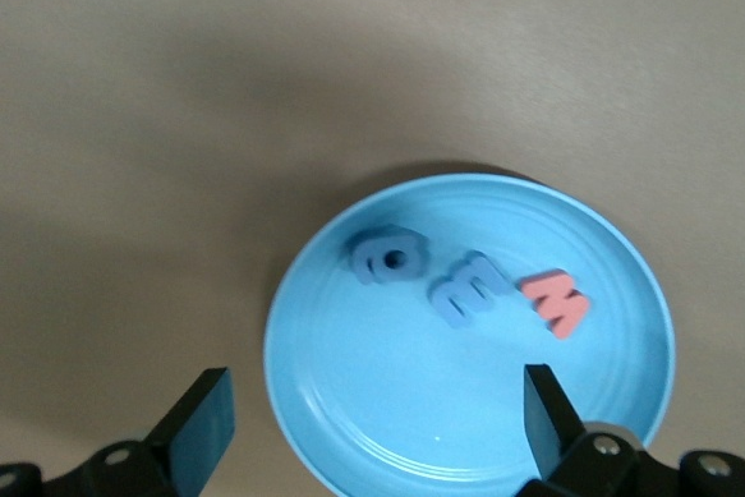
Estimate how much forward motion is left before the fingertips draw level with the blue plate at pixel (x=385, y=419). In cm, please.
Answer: 9.5 centimetres
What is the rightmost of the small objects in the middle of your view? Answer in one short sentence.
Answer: It is a pinkish-red letter shaped like an M or W.
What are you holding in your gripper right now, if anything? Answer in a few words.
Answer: Nothing, the gripper is empty.
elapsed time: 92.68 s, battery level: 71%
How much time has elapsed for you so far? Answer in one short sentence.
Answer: The elapsed time is 92.68 s.
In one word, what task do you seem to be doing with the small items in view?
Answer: Sorting
